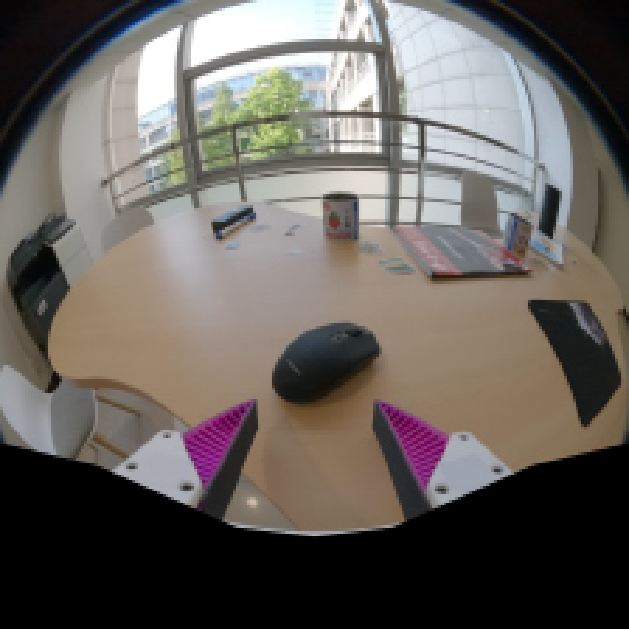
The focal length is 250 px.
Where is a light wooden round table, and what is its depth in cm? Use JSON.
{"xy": [197, 310], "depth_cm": 33.1}
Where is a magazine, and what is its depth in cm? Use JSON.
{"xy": [450, 251], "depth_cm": 40.7}
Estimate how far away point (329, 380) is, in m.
0.208
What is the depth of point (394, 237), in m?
0.466
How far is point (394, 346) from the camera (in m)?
0.257
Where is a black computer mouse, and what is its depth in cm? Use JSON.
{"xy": [324, 358], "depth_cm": 21.2}
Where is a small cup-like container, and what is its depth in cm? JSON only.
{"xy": [341, 214], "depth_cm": 42.4}
